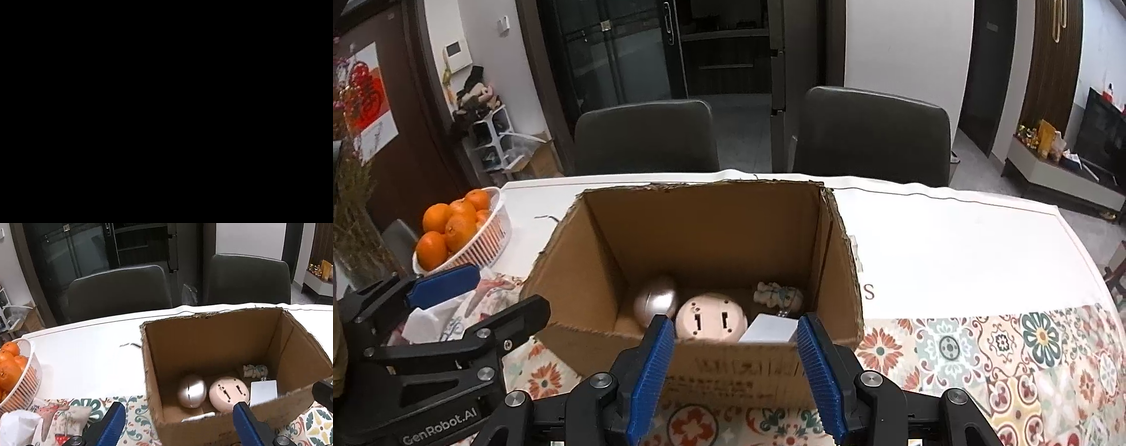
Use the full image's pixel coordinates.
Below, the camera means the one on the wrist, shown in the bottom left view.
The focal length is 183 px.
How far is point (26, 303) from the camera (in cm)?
116.0
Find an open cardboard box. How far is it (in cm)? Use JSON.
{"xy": [293, 405], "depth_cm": 18.4}
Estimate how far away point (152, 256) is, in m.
2.82
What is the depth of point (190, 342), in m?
0.28
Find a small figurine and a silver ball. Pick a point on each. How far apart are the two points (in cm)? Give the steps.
Small figurine: at (253, 371), depth ~ 32.7 cm
Silver ball: at (192, 391), depth ~ 29.4 cm
Gap in the image plane ~ 12.4 cm
Depth gap = 32.7 - 29.4 = 3.3 cm
Straight-line distance = sqrt(gap in the image plane**2 + depth gap**2) = sqrt(12.4**2 + 3.3**2) = 12.8 cm
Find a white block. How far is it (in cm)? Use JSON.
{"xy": [263, 391], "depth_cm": 28.9}
